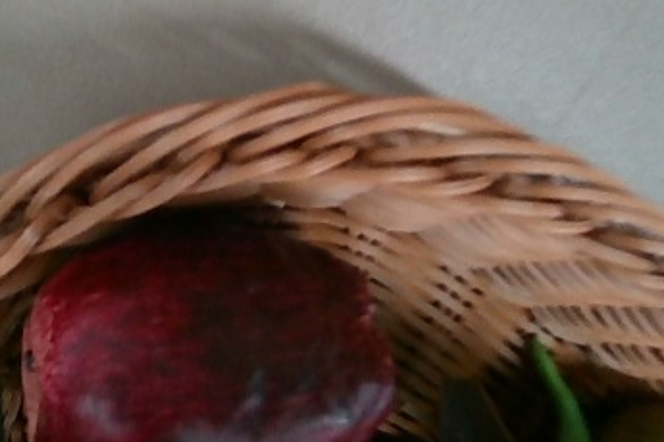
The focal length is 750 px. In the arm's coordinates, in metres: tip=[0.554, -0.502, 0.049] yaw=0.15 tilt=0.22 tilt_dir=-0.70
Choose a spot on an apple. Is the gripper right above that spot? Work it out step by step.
Apple: at (197, 400)
Spot straight below the gripper: (221, 420)
Gap right in the picture ≈ -0.005 m
Gap up in the picture ≈ 0.020 m
Picture right, in the arm's axes = (cos(yaw), sin(yaw)) = (cos(0.15), sin(0.15)) = (0.989, 0.149)
Picture up, in the arm's axes = (-sin(yaw), cos(yaw)) = (-0.149, 0.989)
Move = gap right × picture right + gap up × picture up = -0.005 × (0.989, 0.149) + 0.020 × (-0.149, 0.989) = (-0.008, 0.019) m
Goal = tip + move = (0.554, -0.502) + (-0.008, 0.019) = (0.546, -0.483) m
Length of the move = √((-0.008)² + 0.019²) = 0.021 m
Lined up (within 0.02 m)? 0.021 ≥ 0.02, so no
